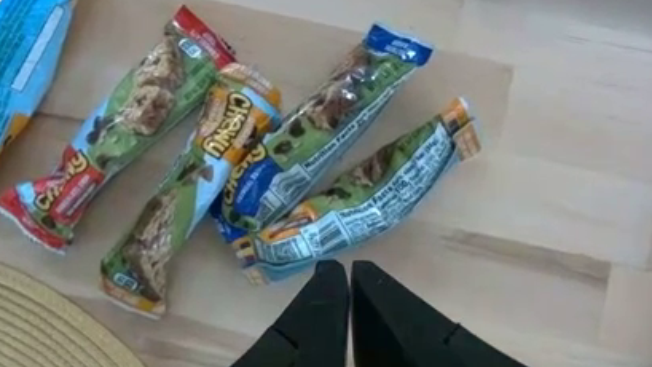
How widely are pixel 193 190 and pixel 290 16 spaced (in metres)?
0.103

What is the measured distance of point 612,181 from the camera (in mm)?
266

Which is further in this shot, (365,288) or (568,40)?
(568,40)

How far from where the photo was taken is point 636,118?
26.8cm

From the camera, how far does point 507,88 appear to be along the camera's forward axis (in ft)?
0.878

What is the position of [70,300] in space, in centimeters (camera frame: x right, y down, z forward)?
(-12.9, 5.9, 25.5)

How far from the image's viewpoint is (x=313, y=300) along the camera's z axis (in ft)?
0.274

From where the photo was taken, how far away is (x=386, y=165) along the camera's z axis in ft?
0.815

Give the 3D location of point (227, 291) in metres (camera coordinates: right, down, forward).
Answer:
(-0.050, 0.054, 0.259)

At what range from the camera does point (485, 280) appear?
10.34 inches

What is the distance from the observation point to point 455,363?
6.5 cm

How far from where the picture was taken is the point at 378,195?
0.811ft

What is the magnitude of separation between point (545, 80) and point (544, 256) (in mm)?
89

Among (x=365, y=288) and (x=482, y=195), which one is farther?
(x=482, y=195)

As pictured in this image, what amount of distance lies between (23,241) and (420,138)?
0.204 meters

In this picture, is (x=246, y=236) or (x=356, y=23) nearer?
(x=246, y=236)

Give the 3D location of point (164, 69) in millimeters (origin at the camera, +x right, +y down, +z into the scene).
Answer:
(-78, -55, 250)

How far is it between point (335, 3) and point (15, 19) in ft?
0.502

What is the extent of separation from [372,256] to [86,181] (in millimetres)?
141

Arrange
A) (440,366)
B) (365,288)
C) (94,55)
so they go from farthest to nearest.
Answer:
1. (94,55)
2. (365,288)
3. (440,366)

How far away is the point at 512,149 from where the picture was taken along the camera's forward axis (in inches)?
10.48

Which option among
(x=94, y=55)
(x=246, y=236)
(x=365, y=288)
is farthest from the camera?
(x=94, y=55)

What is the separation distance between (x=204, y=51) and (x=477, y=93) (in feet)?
0.453
